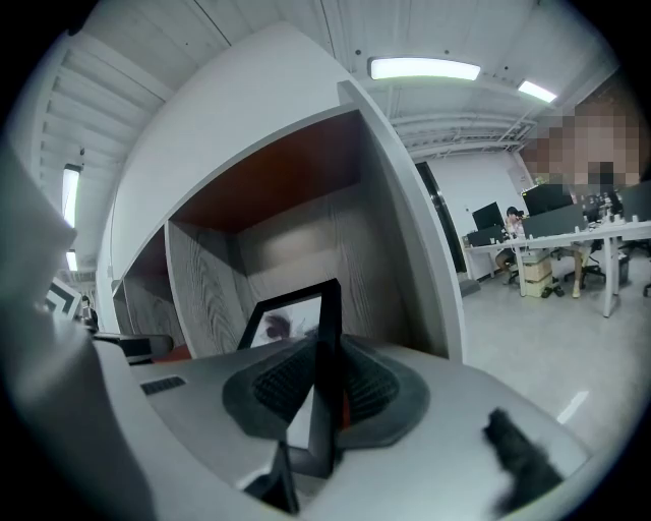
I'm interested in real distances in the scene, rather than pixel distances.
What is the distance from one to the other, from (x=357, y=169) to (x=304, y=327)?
0.196m

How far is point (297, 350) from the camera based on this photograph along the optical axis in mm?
86

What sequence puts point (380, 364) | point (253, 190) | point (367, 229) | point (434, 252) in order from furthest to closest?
point (367, 229), point (253, 190), point (434, 252), point (380, 364)

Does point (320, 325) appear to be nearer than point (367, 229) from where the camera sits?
Yes

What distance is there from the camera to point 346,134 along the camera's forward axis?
12.0cm

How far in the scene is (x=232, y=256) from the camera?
240mm

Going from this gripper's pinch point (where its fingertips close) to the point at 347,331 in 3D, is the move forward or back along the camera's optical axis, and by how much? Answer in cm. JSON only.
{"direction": "forward", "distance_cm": 11.7}

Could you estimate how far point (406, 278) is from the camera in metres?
0.155

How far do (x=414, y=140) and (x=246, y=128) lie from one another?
3240 millimetres

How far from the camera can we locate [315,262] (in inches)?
9.24

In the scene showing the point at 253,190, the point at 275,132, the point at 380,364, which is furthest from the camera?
the point at 253,190

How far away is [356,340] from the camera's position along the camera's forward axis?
0.099 m

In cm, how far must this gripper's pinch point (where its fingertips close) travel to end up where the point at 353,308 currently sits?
12.5

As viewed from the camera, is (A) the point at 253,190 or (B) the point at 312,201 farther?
(B) the point at 312,201

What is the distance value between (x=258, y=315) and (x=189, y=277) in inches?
4.18

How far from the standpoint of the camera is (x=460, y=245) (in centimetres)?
237.3

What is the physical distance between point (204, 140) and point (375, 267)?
57.2cm

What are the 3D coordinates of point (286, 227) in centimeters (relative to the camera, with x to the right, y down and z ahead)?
(-7.0, -5.4, 24.5)

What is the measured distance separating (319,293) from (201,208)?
0.174 metres

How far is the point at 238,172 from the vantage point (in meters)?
0.125

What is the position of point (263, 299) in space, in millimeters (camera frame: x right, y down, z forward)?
(-114, 69, 252)

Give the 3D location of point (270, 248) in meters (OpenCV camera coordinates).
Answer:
(-0.100, -0.020, 0.251)

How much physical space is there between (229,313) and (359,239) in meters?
0.223

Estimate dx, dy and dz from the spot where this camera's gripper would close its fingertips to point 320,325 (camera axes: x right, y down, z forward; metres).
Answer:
(0.000, 0.000, 0.015)

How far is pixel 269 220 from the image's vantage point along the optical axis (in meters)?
0.252

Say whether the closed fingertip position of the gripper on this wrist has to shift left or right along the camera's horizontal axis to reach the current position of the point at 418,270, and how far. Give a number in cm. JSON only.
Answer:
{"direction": "right", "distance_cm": 7.8}

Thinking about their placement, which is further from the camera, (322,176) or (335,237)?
(335,237)
